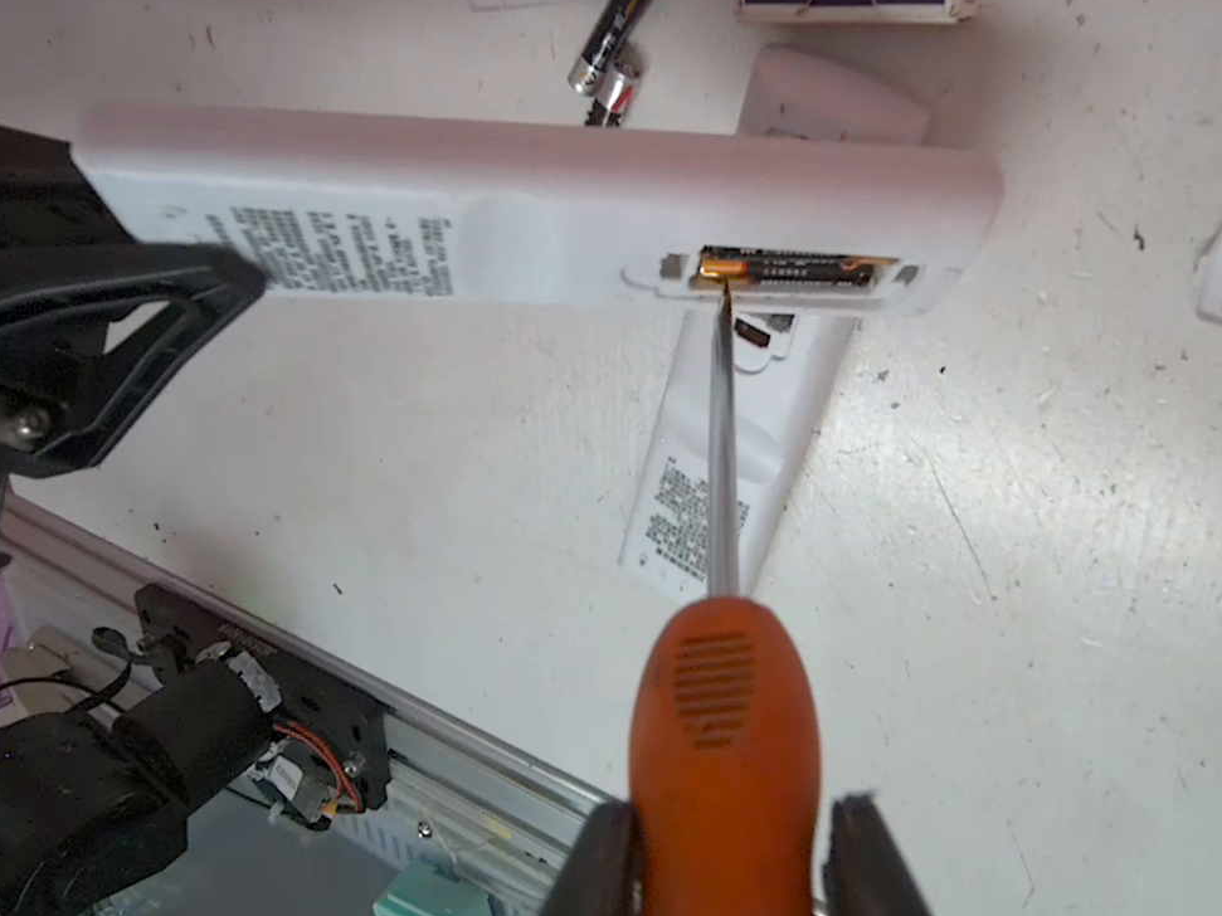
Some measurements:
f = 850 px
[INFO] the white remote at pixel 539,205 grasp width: 1.5 inches
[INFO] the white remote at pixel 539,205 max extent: 6.7 inches
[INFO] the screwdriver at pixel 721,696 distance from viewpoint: 3.8 inches
